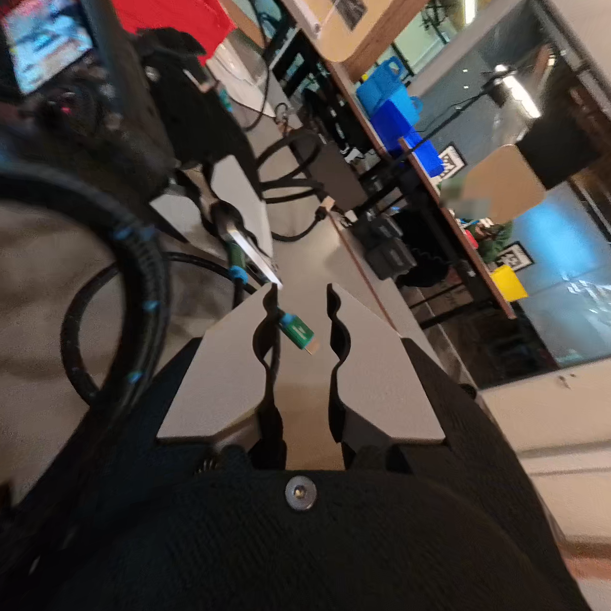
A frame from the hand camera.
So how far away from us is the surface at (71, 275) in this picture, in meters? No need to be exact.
0.18
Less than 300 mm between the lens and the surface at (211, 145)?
yes
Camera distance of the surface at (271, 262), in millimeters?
260
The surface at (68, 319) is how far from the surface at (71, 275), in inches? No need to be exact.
2
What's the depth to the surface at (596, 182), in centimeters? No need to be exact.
278
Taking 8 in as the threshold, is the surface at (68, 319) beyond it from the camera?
no
